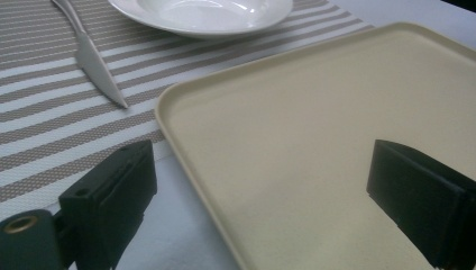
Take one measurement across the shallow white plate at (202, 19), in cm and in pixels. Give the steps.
True size ≈ 14.8 cm
Edge pixels: (131, 19), (283, 19)
Size in the image = 283 − 131 = 152 px
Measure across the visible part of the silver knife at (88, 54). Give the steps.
True size ≈ 1.9 cm
Edge pixels: (78, 60), (95, 50)
Size in the image = √((95 − 78)² + (60 − 50)²) = 20 px
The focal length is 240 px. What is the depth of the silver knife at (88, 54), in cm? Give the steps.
Distance from the camera = focal length × true size ÷ size in the image = 240 × 1.9 ÷ 20 = 22.8 cm
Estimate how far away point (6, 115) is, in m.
0.175
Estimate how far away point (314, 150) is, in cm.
18.6
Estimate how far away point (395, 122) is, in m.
0.218
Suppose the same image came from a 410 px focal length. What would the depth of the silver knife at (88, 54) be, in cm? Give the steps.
Distance from the camera = focal length × true size ÷ size in the image = 410 × 1.9 ÷ 20 = 39.0 cm
